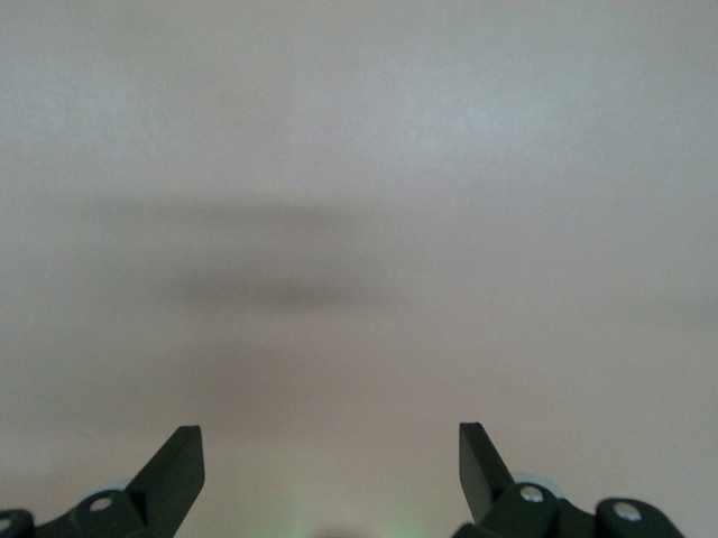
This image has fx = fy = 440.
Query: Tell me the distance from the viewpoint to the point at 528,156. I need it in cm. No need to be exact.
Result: 51 centimeters
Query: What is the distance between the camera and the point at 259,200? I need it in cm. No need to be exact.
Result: 54 centimeters
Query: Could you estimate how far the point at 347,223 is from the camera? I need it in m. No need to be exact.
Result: 0.54 meters
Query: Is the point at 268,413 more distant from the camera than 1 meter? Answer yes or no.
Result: No
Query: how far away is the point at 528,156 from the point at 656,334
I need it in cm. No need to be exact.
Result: 29 centimeters
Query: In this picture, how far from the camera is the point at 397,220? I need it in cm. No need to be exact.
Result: 54 centimeters
